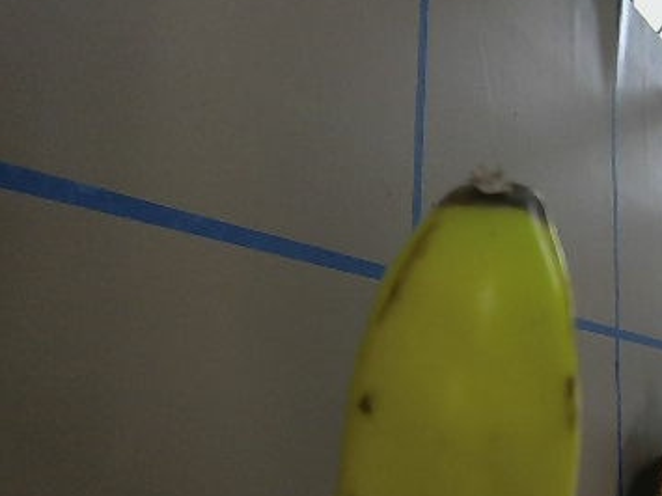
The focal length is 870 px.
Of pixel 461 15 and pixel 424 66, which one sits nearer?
pixel 424 66

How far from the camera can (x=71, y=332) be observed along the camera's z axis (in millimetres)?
365

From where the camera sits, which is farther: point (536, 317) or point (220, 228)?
point (220, 228)

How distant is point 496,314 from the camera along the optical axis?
0.455ft

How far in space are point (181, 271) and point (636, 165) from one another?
2.369 feet

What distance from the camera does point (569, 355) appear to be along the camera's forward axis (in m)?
0.143

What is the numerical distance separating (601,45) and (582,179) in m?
0.171

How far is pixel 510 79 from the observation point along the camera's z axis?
723 millimetres

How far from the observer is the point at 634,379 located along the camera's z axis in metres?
0.933

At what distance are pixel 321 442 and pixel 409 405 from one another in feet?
1.207

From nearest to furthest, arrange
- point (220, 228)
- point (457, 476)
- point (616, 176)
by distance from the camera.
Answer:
point (457, 476) < point (220, 228) < point (616, 176)

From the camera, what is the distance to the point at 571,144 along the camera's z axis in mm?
828

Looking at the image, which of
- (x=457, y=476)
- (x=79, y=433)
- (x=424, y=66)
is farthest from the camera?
(x=424, y=66)

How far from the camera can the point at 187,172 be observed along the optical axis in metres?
0.421

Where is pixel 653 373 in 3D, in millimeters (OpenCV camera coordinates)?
(368, 143, 987)

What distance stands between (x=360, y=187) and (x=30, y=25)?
240 mm

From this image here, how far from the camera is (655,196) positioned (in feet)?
3.396

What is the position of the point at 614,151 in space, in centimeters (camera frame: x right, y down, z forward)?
(30.7, -10.4, 92.6)

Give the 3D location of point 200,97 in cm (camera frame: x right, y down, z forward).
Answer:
(-6.5, -7.5, 43.0)

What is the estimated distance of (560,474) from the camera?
137 millimetres

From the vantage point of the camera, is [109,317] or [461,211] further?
[109,317]

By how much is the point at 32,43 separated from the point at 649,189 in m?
0.837

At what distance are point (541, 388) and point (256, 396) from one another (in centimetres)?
33.0
